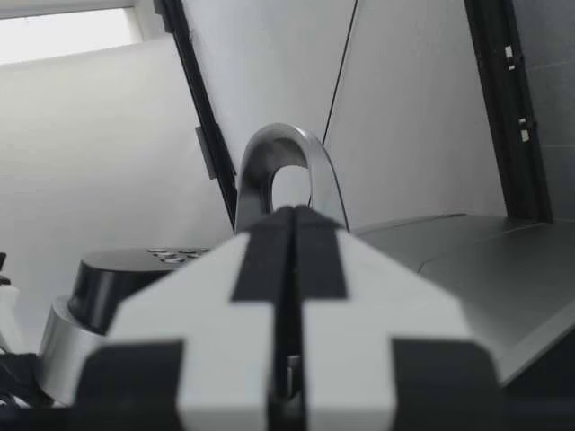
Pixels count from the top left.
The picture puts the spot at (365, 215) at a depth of 58.8 cm.
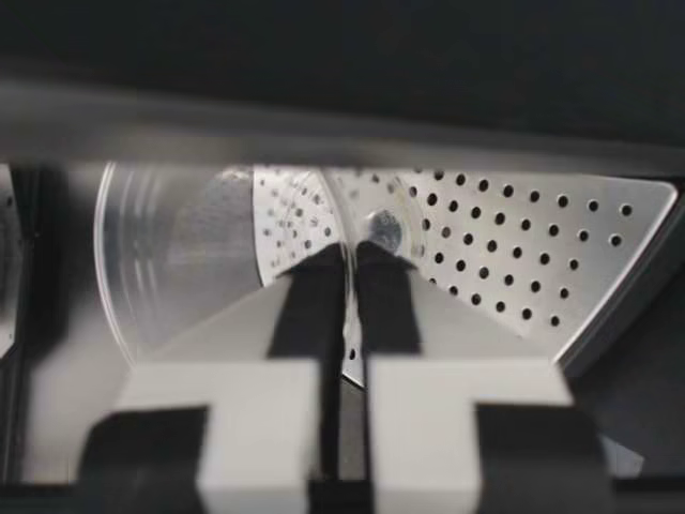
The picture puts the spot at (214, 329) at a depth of 8.1 cm.
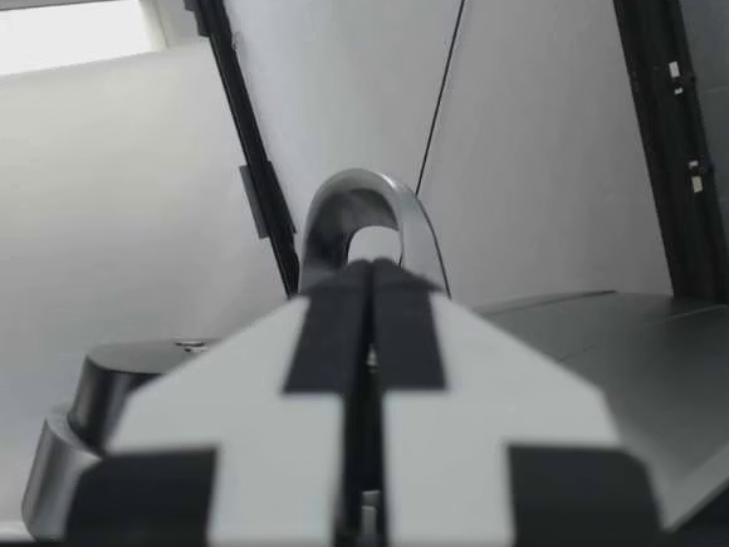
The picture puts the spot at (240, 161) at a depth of 90.9 cm.
